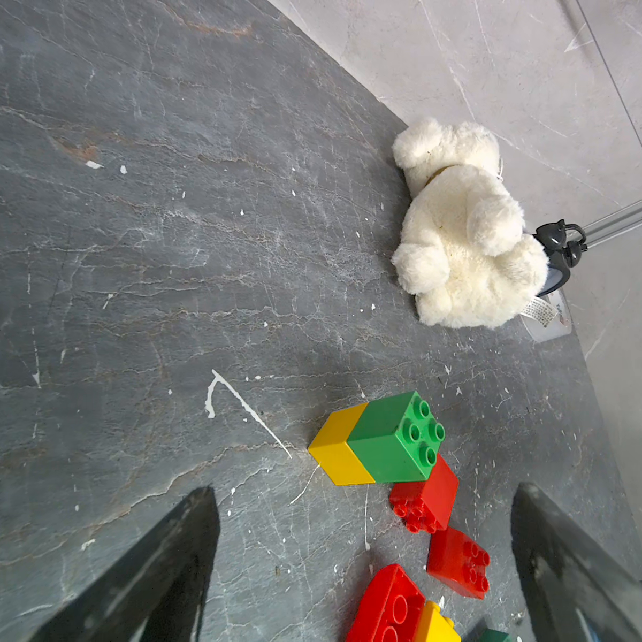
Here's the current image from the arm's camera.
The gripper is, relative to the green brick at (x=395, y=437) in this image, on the left.
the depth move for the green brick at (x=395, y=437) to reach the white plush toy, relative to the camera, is farther
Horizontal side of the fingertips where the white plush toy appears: right
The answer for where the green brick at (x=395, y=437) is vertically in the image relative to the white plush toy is down.
